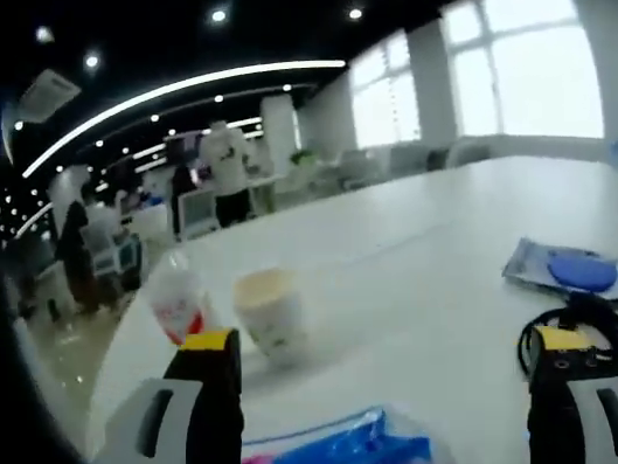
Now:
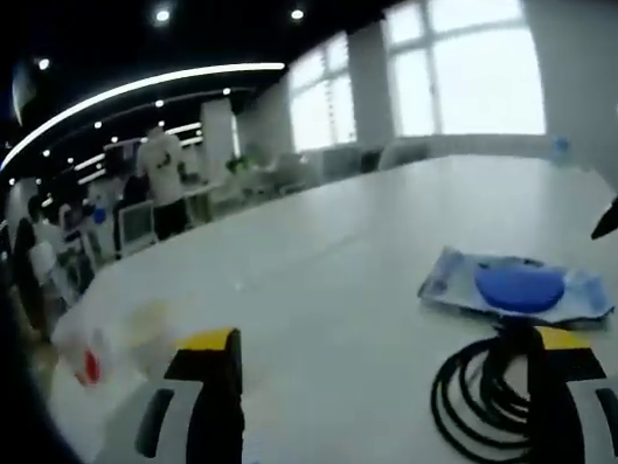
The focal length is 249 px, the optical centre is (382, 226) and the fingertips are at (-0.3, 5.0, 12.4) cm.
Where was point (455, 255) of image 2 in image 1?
[530, 244]
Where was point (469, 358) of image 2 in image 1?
[545, 322]
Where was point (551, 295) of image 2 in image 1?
[607, 279]
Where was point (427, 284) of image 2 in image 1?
[509, 265]
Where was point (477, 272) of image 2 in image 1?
[548, 259]
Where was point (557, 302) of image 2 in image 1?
[612, 284]
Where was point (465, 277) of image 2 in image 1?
[539, 262]
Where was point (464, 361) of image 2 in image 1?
[542, 324]
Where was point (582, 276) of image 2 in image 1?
out of view
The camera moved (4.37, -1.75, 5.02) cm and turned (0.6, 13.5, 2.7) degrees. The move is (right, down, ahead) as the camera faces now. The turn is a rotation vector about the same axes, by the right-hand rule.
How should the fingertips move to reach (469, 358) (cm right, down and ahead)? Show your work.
Match in image 1: (545, 322)
Lens distortion: significant, but it mostly cancels in the depth
With the camera's turn undone = (545, 322) rotated by (-0.6, -13.5, -2.7) degrees = (475, 308)
Parallax in y = 308 - 358 = -50 px
Pixels from centre = 308 - 226 = 82 px
Depth = (focal length × move down - pixels from centre × move ahead) / parallax = (249 × (-1.75) - 82 × 5.02) / (-50) = (-435.75 - 411.64) / (-50) = -847.39 / (-50) = 16.9 cm
Right of the camera ≈ 6.9 cm
Down from the camera ≈ 10.5 cm
From the fingertips = (right, down, depth) - fingertips = (6.9, 10.5, 16.9) - (-0.3, 5.0, 12.4) = (7.2, 5.5, 4.5) cm
If I closed now, would that point be between the fingertips? no
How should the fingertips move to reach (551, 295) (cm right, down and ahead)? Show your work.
Match in image 1: (607, 279)
Lens distortion: too large to triangulate
Estimated depth ≈ 21.2 cm
Right of the camera ≈ 18.1 cm
Down from the camera ≈ 7.3 cm
From the fingertips = (right, down, depth) - fingertips = (18.1, 7.3, 21.2) - (-0.3, 5.0, 12.4) = (18.4, 2.3, 8.8) cm
If I closed now, would that point be between the fingertips? no
